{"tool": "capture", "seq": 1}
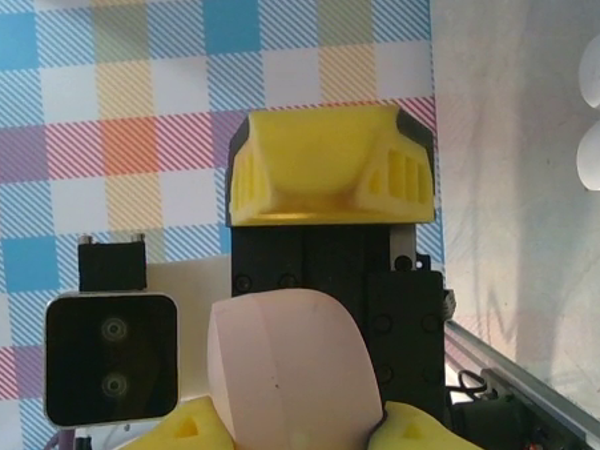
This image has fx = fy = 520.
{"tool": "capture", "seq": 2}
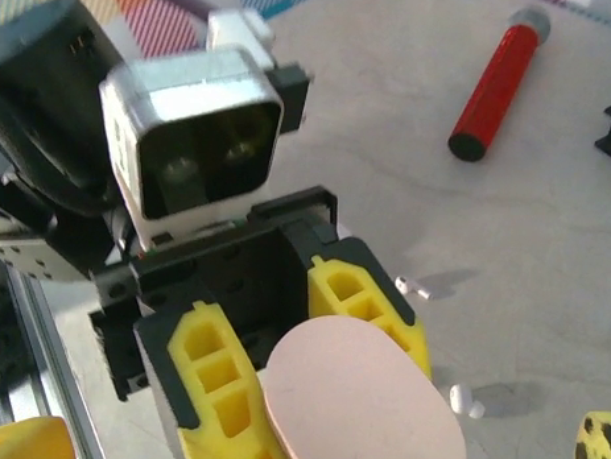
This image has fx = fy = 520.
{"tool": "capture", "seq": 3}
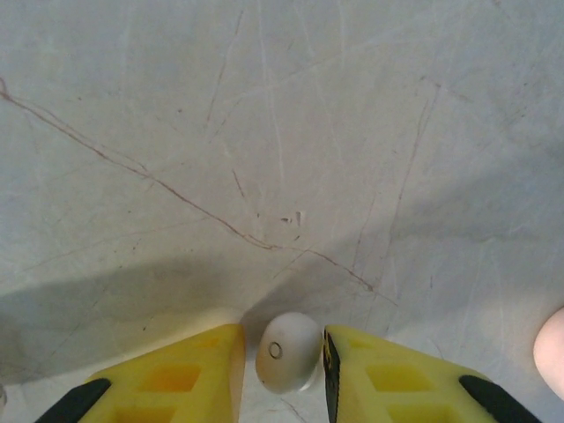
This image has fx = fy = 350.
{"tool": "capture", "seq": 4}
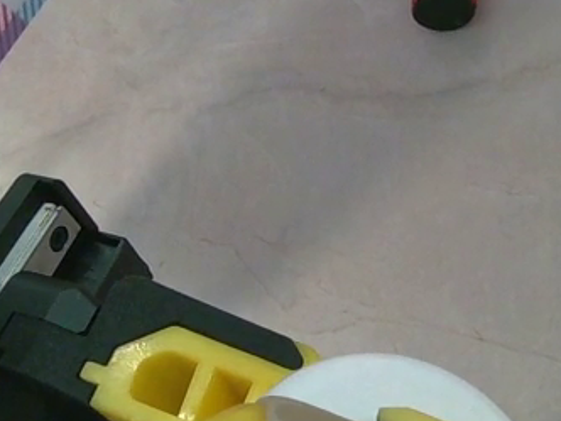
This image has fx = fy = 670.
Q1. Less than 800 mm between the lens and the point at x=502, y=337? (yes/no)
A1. Yes.

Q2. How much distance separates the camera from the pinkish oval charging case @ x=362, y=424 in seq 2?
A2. 126 mm.

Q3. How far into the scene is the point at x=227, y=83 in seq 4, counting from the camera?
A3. 488 mm.

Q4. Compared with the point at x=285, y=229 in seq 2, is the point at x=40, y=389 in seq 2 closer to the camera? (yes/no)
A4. No.

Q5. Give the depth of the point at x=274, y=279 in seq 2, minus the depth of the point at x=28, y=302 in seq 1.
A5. -625 mm.

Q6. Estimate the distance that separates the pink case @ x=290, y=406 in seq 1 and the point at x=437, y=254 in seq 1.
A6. 780 mm.

